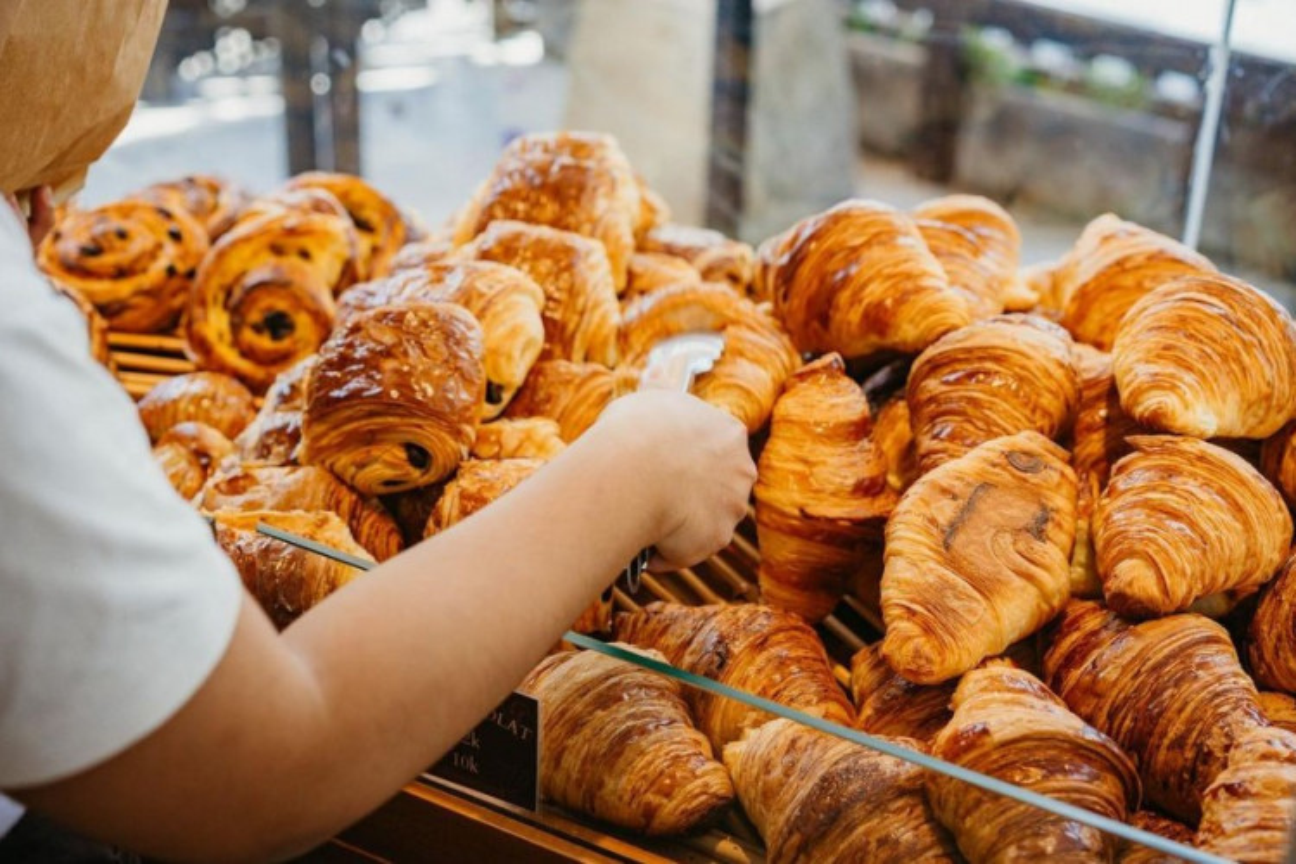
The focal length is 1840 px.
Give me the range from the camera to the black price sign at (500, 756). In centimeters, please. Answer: 83.9 centimeters
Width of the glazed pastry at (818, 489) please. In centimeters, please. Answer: 7.2 centimeters
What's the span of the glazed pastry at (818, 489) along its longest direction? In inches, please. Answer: 5.4 inches
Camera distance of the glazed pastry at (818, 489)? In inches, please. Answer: 37.4 inches
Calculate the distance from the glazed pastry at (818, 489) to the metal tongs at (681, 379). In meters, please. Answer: 0.107 meters
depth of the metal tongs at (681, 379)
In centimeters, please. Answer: 100.6 centimeters
